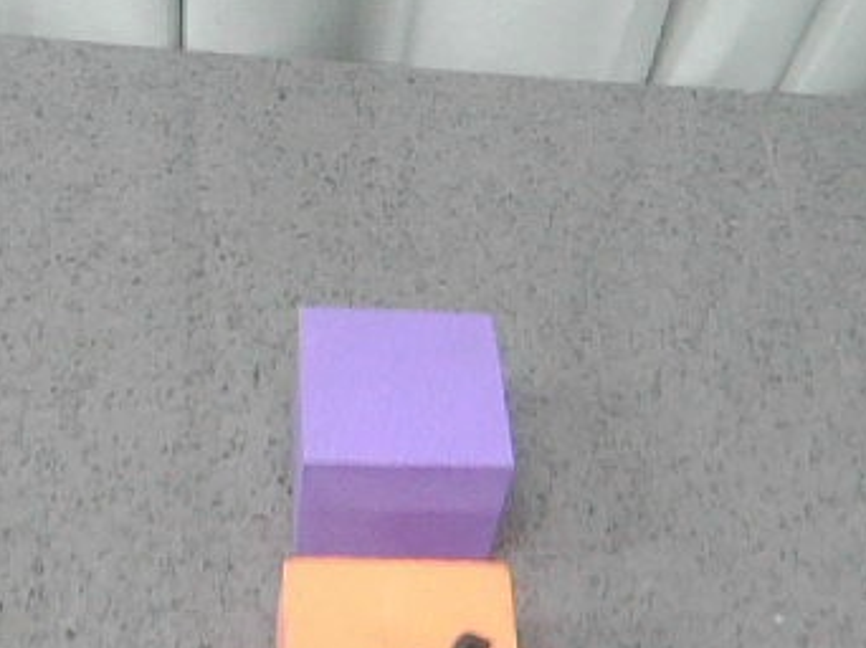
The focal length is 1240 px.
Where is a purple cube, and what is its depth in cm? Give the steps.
Position in the image: (403, 449)
Edges: (297, 430), (509, 435)
Span in the image = √((509 - 297)² + (435 - 430)²) = 212 px
Real span ≈ 6.1 cm
Distance = focal length × real span / span in the image = 1240 × 6.1 / 212 = 35.7 cm
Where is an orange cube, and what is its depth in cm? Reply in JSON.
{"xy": [353, 613], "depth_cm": 31.5}
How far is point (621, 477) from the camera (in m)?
0.432
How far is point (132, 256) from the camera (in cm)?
46.6
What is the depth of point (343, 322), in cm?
37.8
